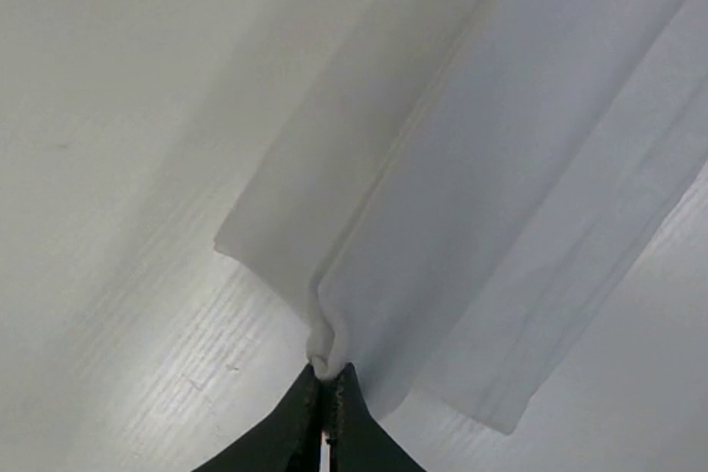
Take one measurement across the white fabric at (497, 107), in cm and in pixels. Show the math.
Real span ~ 16.5 cm
Endpoints: (367, 12), (656, 223)
Span in pixels = sqrt((656 - 367)**2 + (223 - 12)**2) = 358 px
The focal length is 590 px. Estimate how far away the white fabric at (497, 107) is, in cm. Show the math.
Depth = focal length * real span / span in pixels = 590 * 16.5 / 358 = 27.2 cm
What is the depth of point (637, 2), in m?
0.250
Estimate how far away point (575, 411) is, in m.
0.288
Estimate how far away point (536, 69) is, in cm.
24.5
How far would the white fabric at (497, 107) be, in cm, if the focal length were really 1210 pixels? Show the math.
Depth = focal length * real span / span in pixels = 1210 * 16.5 / 358 = 55.8 cm
